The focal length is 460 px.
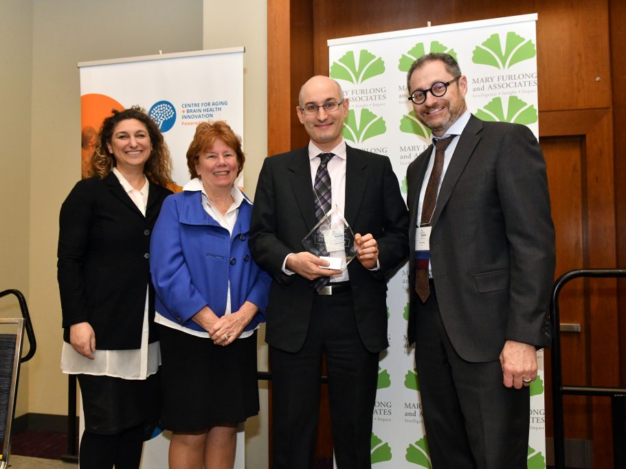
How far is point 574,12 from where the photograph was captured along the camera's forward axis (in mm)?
3244

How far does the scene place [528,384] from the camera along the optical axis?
1578 millimetres

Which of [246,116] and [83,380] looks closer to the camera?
[83,380]

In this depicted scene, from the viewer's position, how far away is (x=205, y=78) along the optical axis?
2.85 metres

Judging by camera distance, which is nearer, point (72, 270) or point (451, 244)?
point (451, 244)

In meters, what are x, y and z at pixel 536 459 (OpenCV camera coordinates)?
(1.14, 1.15, 2.39)

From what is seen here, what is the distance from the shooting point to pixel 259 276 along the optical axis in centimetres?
213

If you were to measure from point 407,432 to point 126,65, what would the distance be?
2.80m

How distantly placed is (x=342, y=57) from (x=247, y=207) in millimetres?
1118

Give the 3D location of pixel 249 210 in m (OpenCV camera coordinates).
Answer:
(-0.30, -0.11, 2.19)

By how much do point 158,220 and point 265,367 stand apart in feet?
4.60

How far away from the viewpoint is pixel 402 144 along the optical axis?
260cm

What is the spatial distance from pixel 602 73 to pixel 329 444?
3.25 metres

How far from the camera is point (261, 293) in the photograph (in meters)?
2.09

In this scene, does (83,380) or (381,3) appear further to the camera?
(381,3)

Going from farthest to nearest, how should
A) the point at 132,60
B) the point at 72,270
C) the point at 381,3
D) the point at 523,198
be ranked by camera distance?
the point at 381,3, the point at 132,60, the point at 72,270, the point at 523,198

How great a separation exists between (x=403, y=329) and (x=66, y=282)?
5.60ft

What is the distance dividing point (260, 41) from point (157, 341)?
6.63ft

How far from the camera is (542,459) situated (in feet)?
7.81

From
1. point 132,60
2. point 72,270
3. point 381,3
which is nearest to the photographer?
point 72,270

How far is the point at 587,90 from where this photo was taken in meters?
3.21

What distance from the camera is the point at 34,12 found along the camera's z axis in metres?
3.91

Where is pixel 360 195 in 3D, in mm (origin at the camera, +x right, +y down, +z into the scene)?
(199, -165, 1958)
